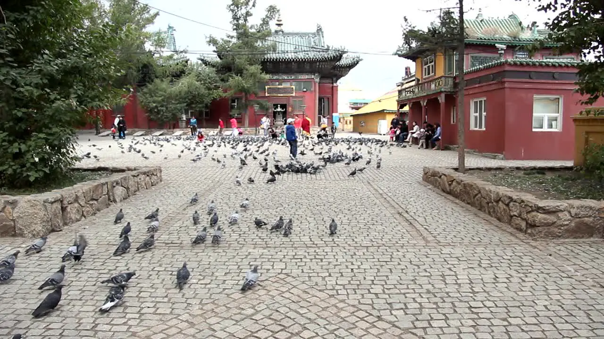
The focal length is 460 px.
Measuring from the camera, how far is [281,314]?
13.1 ft

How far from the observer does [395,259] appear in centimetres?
548

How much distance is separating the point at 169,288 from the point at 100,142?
26948 millimetres

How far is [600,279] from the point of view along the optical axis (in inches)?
187

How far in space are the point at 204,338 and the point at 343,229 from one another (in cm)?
369

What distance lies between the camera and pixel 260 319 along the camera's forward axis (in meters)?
3.90

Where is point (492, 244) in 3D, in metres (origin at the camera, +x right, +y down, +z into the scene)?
(2.54, 1.00, 6.08)

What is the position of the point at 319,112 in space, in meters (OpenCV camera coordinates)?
(1.66, -5.53, 43.97)

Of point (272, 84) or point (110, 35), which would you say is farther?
point (272, 84)

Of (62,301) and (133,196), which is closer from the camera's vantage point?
(62,301)

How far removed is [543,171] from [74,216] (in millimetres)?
9809

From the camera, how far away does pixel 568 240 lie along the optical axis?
6145 millimetres

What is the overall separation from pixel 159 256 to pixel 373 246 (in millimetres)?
2732

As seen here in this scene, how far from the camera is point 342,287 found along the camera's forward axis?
15.1ft

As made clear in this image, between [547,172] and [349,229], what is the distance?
20.8 feet

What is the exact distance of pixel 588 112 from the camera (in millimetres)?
10844

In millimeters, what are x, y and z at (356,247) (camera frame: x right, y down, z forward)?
(725, 1030, 6008)

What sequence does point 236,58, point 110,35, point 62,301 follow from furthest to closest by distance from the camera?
1. point 236,58
2. point 110,35
3. point 62,301

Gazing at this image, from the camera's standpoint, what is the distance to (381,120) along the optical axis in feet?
155

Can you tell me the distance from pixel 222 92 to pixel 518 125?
26213 mm

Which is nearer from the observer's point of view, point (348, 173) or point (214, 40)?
point (348, 173)

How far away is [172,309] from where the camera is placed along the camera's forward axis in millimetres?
4109

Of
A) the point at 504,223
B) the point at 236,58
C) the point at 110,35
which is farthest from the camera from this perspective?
the point at 236,58
